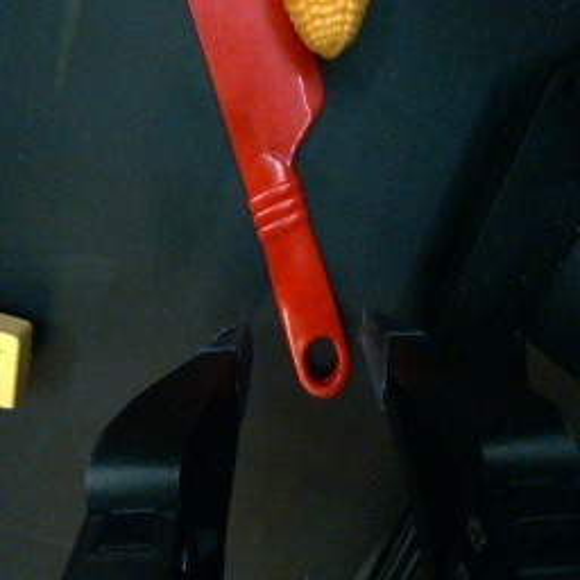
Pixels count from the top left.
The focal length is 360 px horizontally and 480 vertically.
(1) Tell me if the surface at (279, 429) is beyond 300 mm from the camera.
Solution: nope
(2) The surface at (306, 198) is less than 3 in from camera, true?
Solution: nope
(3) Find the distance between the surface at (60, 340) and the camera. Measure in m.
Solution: Estimated at 0.138 m.
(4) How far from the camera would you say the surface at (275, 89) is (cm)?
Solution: Maybe 12.0 cm.
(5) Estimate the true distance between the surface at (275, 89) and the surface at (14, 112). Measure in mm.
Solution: Just about 89 mm.
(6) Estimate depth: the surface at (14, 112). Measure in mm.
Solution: Roughly 121 mm.
